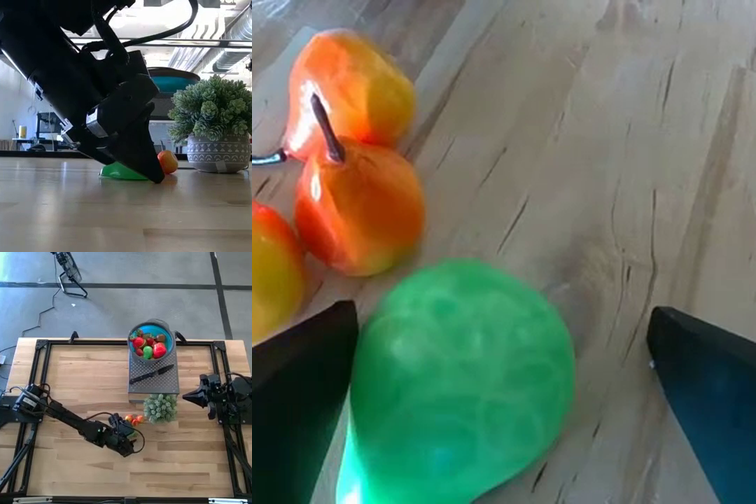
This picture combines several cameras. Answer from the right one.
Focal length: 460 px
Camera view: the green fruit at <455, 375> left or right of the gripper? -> The lateral correction needed for the green fruit at <455, 375> is to the left.
